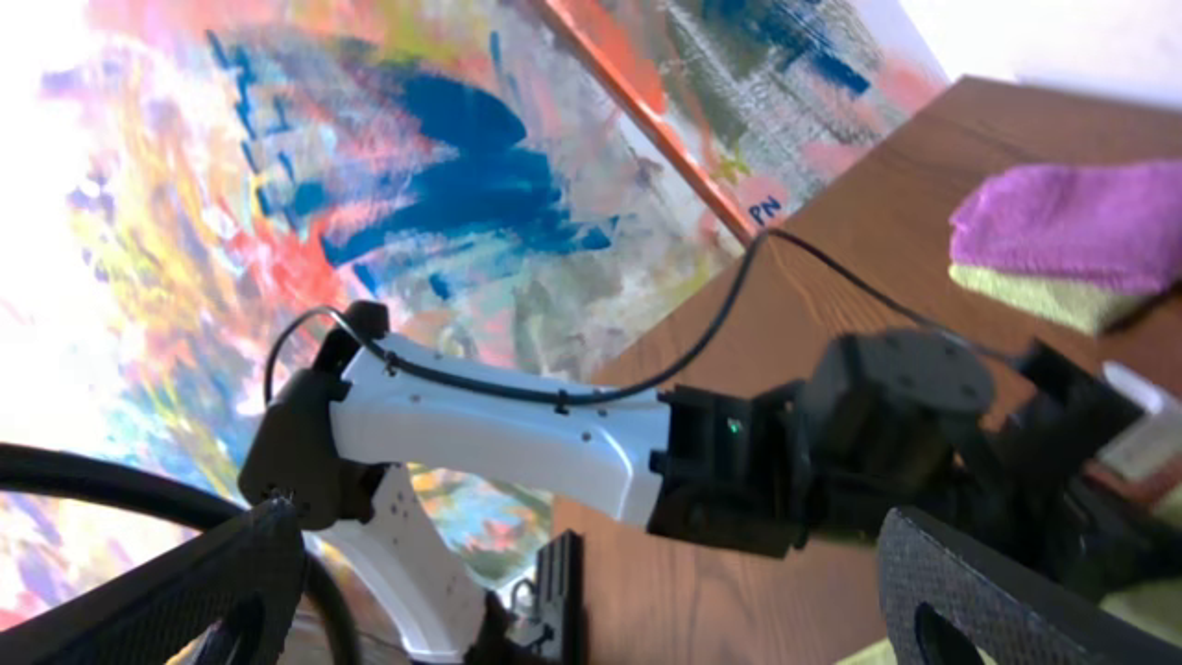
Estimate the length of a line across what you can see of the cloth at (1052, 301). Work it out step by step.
Real size ≈ 15.3 cm
Edges: (956, 284), (1127, 315)
Apparent size = √((1127 − 956)² + (315 − 284)²) = 174 px
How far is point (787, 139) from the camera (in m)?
1.104
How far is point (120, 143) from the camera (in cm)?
111.4
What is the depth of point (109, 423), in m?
1.441
